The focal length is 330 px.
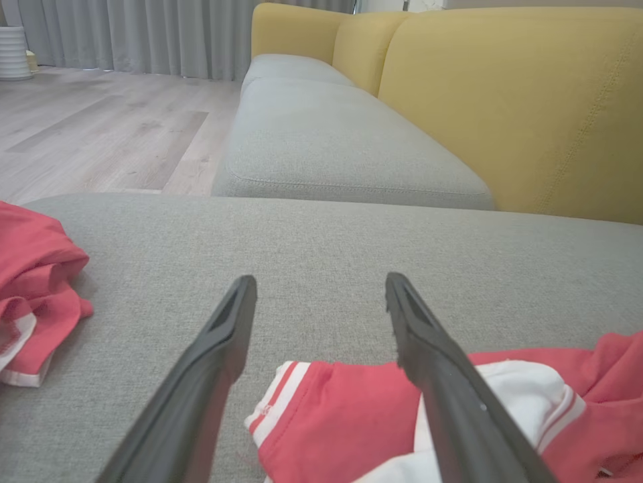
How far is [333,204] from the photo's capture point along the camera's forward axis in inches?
17.11

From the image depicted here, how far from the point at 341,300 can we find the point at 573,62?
0.633m

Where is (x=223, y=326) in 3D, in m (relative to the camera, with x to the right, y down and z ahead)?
(-0.025, 0.022, 0.082)

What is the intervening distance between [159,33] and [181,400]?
3964mm

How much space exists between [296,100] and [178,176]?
2.074 feet

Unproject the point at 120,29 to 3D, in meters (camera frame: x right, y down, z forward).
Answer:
(-1.890, -1.997, 3.050)

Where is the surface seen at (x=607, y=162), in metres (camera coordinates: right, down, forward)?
(0.508, -0.141, 0.572)

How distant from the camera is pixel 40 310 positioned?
0.202 m

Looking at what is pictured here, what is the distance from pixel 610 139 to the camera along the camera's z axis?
1.809 ft

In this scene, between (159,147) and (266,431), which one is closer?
(266,431)

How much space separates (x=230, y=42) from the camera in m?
3.261

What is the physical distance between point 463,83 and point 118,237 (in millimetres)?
905

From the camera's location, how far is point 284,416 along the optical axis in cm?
15.8

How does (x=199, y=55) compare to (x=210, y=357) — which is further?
(x=199, y=55)

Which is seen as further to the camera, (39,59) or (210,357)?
(39,59)

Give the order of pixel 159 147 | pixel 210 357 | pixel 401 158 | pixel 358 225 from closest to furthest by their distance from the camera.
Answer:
pixel 210 357 → pixel 358 225 → pixel 401 158 → pixel 159 147

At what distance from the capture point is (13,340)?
182 mm

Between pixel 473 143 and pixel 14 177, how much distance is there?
1.534 m

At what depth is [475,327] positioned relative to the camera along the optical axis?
0.252 metres

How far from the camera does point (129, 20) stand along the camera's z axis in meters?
3.026

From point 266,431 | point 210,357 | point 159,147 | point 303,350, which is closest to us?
point 210,357

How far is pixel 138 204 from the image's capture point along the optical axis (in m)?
0.380
